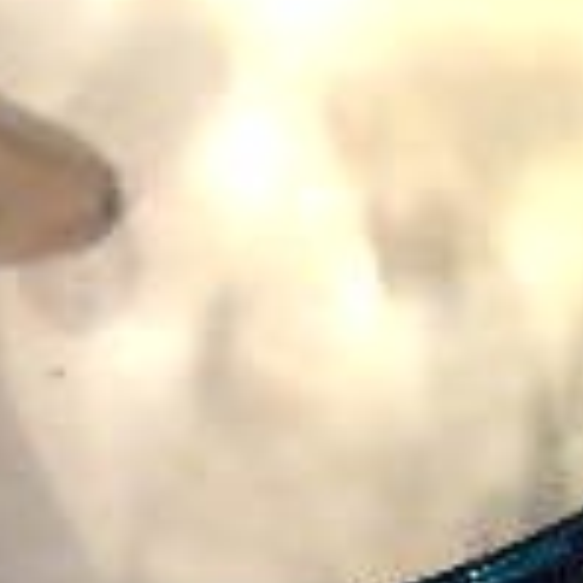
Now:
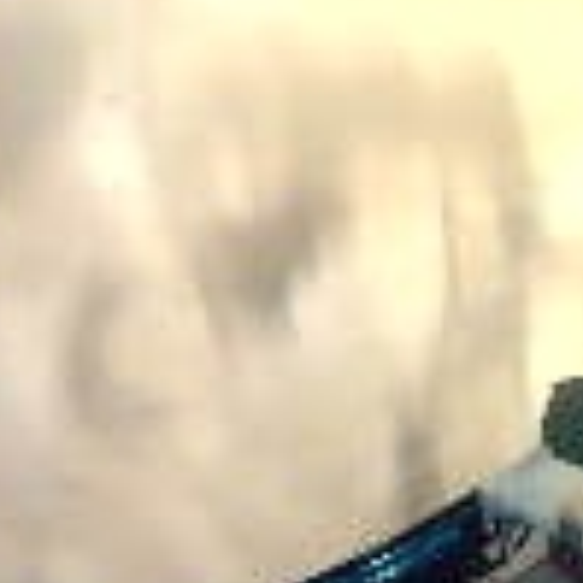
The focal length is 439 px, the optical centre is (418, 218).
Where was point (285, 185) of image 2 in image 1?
[423, 182]
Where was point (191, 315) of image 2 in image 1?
[330, 307]
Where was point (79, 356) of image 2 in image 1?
[217, 343]
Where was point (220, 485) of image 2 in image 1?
[345, 478]
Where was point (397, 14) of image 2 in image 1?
[528, 13]
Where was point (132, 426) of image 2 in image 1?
[261, 414]
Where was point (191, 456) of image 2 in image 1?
[319, 447]
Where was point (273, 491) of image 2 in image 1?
[396, 488]
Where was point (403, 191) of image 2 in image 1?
[539, 190]
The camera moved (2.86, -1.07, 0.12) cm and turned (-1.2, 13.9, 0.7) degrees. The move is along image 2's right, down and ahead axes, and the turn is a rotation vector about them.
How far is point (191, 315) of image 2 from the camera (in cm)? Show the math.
Match in image 1: (330, 307)
Lens distortion: too large to triangulate
Depth ≈ 33.3 cm
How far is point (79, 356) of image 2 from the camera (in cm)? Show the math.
Match in image 1: (217, 343)
Lens distortion: too large to triangulate
Depth ≈ 28.2 cm
